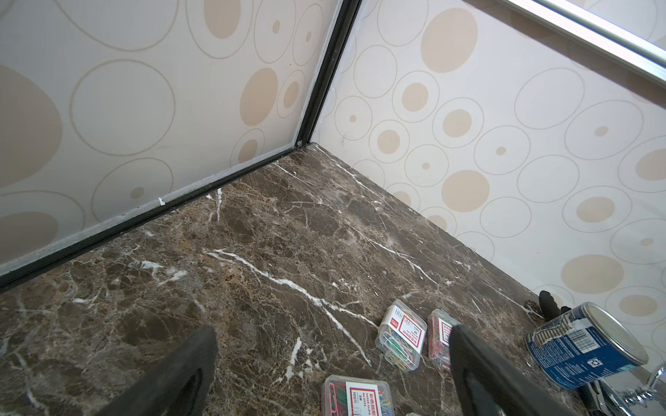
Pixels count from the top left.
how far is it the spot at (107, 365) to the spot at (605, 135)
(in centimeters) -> 79.7cm
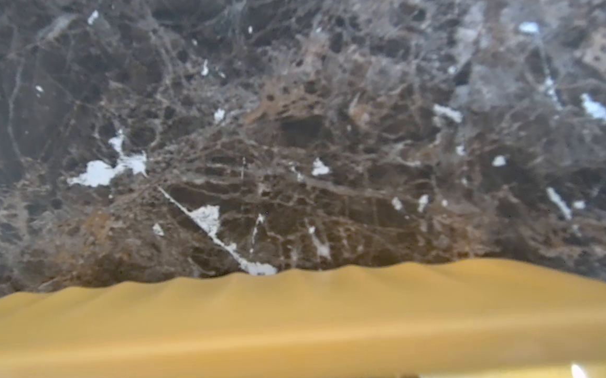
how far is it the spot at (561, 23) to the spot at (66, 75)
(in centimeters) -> 14.6cm
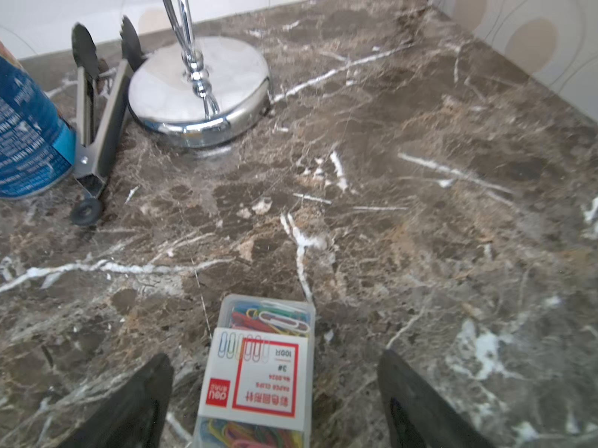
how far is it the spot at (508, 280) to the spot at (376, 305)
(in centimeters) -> 8.7cm
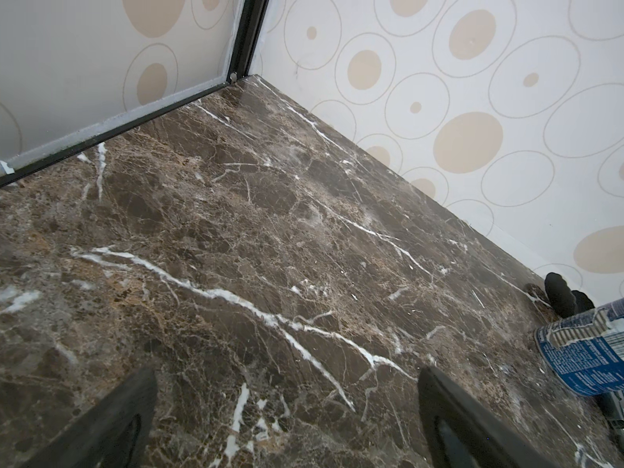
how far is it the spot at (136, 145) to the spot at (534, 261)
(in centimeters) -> 74.4cm
